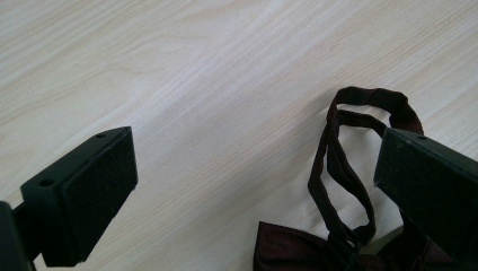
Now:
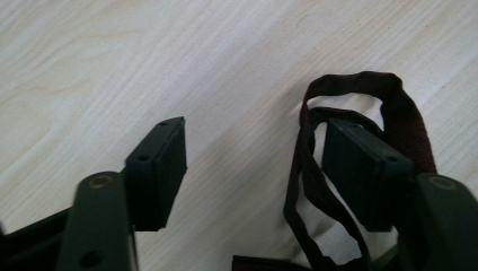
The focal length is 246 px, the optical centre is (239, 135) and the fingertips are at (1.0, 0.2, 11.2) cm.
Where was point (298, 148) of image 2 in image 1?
[323, 138]
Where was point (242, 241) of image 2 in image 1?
[267, 211]
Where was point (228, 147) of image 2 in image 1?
[266, 134]
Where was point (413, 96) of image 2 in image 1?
[416, 111]
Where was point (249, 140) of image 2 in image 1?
[283, 131]
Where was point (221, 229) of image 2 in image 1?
[252, 199]
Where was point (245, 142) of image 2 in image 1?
[280, 132]
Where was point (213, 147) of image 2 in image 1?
[254, 132]
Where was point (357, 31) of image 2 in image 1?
[376, 60]
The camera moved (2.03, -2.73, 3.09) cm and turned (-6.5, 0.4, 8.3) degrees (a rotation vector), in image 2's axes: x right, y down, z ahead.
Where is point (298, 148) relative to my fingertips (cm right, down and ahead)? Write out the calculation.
Match in image 1: (323, 138)
Lens distortion: small
With the camera's turn undone = (323, 138) rotated by (6.5, -0.4, -8.3) degrees = (319, 98)
Disparity in y = 98 - 148 = -50 px
Pixels from centre = 98 - 135 = -37 px
Depth = (focal length × move down - pixels from centre × move ahead) / disparity = (246 × (-2.73) - (-37) × 3.09) / (-50) = (-671.58 - (-114.33)) / (-50) = -557.25 / (-50) = 11.1 cm
Right of the camera = (x - centre x) × depth / focal length = (298 - 239) × 11.1 / 246 = 2.7 cm
Down from the camera = (y - centre y) × depth / focal length = (148 - 135) × 11.1 / 246 = 0.6 cm
Offset = (right, down, depth) - fingertips = (2.7, 0.6, 11.1) - (1.0, 0.2, 11.2) = (1.7, 0.4, -0.1) cm
Between the fingers? yes
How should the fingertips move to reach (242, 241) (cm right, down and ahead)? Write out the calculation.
Match in image 1: (267, 211)
Lens distortion: small
With the camera's turn undone = (267, 211) rotated by (6.5, -0.4, -8.3) degrees = (273, 177)
Disparity in y = 177 - 241 = -64 px
Pixels from centre = 177 - 135 = 42 px
Depth = (focal length × move down - pixels from centre × move ahead) / disparity = (246 × (-2.73) - 42 × 3.09) / (-64) = (-671.58 - 129.78) / (-64) = -801.36 / (-64) = 12.5 cm
Right of the camera = (x - centre x) × depth / focal length = (242 - 239) × 12.5 / 246 = 0.2 cm
Down from the camera = (y - centre y) × depth / focal length = (241 - 135) × 12.5 / 246 = 5.4 cm
Offset = (right, down, depth) - fingertips = (0.2, 5.4, 12.5) - (1.0, 0.2, 11.2) = (-0.8, 5.2, 1.3) cm
Between the fingers? no
